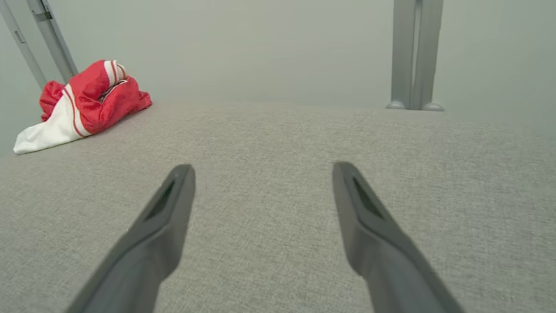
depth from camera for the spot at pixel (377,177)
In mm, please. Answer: Somewhere near 297 mm.
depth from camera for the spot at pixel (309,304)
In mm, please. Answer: Somewhere near 210 mm.
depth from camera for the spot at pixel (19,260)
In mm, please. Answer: Somewhere near 274 mm.
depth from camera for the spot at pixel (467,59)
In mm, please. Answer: Somewhere near 618 mm.
